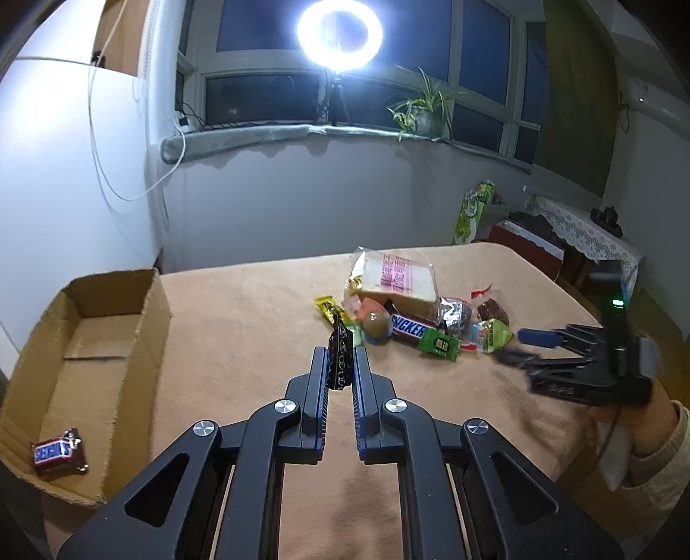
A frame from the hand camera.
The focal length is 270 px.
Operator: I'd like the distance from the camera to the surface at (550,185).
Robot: It's 101.7 centimetres away.
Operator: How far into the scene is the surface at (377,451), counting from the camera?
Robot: I'd say 6.3 centimetres.
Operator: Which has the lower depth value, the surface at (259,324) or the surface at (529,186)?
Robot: The surface at (259,324).
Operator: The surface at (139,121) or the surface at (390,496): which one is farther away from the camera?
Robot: The surface at (139,121) is more distant.
